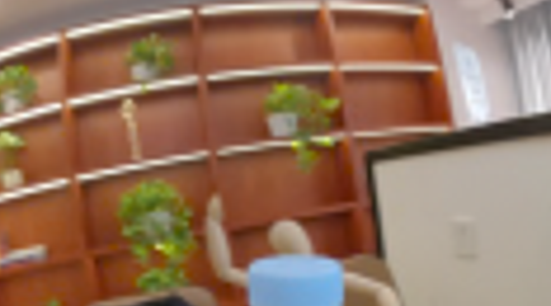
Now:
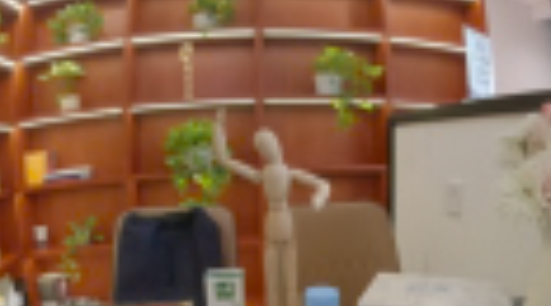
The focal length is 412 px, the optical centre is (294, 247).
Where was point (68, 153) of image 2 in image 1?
[18, 232]
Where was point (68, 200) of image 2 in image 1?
[25, 284]
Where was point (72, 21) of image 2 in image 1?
[5, 87]
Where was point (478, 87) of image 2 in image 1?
[475, 109]
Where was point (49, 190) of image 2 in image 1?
[4, 277]
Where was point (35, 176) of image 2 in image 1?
out of view
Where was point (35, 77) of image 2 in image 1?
out of view
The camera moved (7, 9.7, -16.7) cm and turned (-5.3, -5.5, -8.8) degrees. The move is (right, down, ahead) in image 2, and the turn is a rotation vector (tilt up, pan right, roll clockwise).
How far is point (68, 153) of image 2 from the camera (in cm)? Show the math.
Same point in image 1: (18, 232)
Lens distortion: too large to triangulate
Depth ≈ 239.9 cm
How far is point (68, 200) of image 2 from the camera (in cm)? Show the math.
Same point in image 1: (25, 284)
Lens distortion: too large to triangulate
Depth ≈ 247.4 cm
